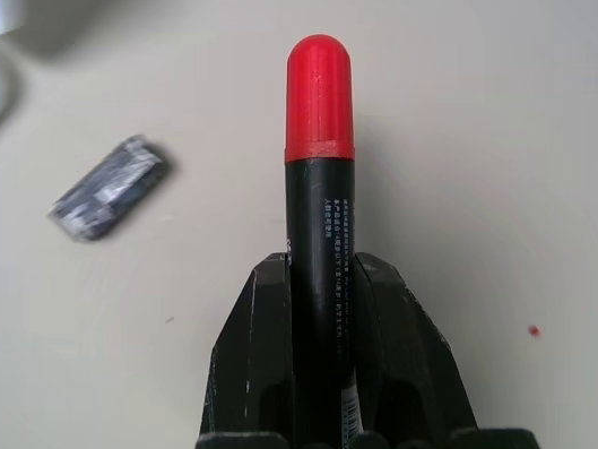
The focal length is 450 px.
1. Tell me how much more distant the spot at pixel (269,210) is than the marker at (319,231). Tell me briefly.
Around 2.8 inches deeper.
